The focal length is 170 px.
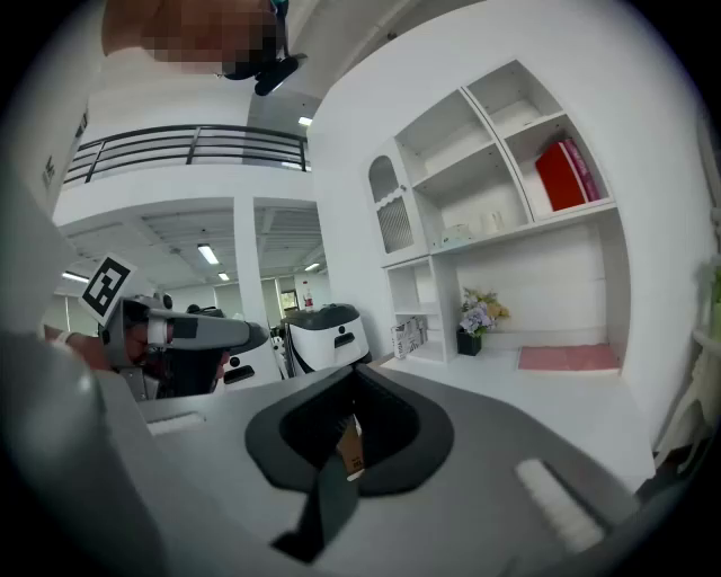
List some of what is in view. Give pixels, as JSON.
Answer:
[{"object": "pink mat", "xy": [568, 358]}, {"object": "red book", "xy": [561, 174]}]

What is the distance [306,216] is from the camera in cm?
264.5

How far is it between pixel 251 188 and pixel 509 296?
8.156ft

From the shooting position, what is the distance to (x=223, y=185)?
142.8cm

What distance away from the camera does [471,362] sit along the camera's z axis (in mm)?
716

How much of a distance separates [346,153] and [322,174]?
51.7 cm

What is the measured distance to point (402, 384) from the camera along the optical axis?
0.08 metres

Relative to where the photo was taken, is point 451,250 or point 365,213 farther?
point 365,213

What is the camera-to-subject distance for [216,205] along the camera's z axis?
1.52 m

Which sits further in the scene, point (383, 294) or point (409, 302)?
point (383, 294)

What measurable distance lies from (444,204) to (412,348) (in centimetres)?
87.7

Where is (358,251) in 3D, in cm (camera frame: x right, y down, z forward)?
(-1.3, -30.9, 154.2)

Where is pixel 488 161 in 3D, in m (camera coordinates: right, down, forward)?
(0.558, -0.540, 0.539)

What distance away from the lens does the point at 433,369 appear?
768 millimetres

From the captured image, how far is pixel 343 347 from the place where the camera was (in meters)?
1.22

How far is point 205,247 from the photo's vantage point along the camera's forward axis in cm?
226.9

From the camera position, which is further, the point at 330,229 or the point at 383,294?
the point at 330,229

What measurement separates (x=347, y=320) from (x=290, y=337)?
0.49 metres
